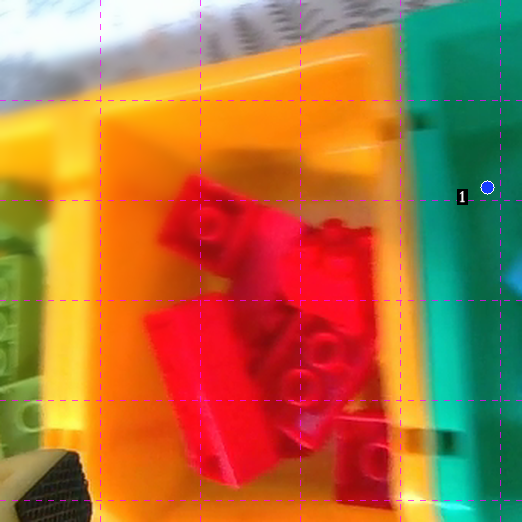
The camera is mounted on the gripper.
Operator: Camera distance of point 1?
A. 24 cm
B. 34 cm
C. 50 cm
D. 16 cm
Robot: A
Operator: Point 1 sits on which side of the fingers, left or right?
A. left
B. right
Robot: B
